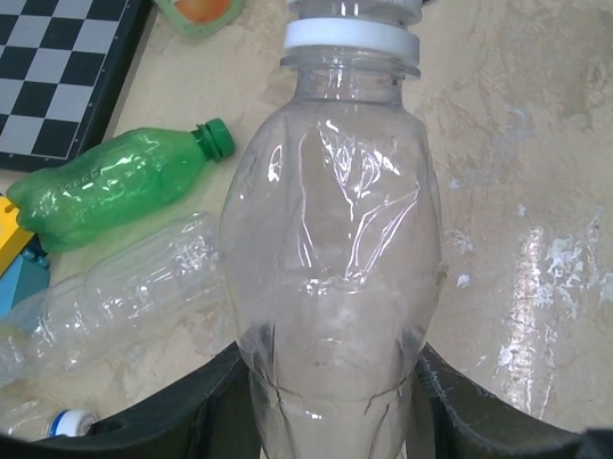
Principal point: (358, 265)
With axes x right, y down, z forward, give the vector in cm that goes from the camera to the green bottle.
-15.7, -7.0, 32.4

